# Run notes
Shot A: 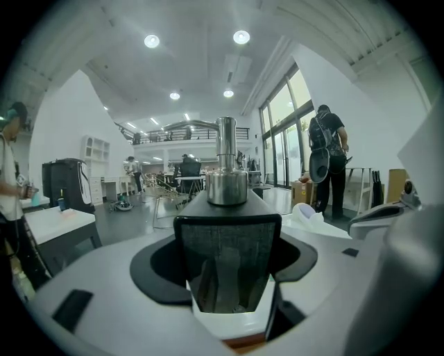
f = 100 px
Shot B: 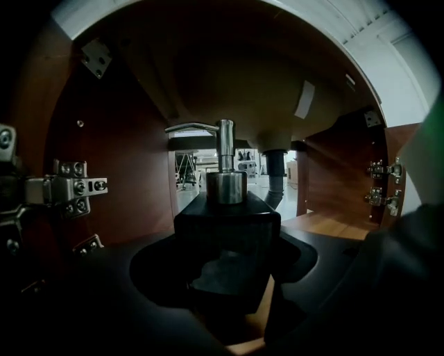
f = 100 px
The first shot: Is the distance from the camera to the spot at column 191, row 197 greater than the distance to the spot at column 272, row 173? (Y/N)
N.
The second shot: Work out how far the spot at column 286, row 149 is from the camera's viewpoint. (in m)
0.20 m.
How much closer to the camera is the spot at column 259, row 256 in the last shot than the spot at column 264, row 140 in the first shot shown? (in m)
4.95 m.
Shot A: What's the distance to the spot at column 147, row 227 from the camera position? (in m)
1.24 m.
